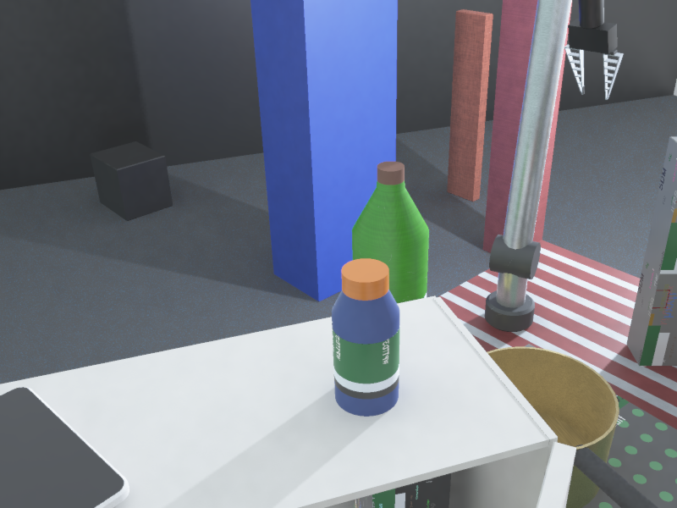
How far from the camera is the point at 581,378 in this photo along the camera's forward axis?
2.637ft

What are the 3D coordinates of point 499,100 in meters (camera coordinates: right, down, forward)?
(0.577, -0.550, 2.514)

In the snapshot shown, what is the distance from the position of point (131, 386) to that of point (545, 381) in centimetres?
52.1

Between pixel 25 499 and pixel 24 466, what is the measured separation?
0.089 feet

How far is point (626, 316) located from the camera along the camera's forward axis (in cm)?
104.4

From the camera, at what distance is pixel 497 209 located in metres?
2.697

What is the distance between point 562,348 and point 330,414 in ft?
1.961

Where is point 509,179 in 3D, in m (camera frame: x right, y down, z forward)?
(0.635, -0.277, 2.600)

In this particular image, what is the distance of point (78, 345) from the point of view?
7.683 feet

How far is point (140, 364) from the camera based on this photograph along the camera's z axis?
52.9cm

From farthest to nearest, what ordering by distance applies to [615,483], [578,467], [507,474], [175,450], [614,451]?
[614,451] > [578,467] > [615,483] > [507,474] > [175,450]

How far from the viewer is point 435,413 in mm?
472

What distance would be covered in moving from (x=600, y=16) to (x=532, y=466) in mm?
1004

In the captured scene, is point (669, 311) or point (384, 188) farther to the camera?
point (669, 311)

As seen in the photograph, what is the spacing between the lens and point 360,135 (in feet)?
7.772

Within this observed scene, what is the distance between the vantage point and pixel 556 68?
892 mm

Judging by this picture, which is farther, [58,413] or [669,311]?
[669,311]
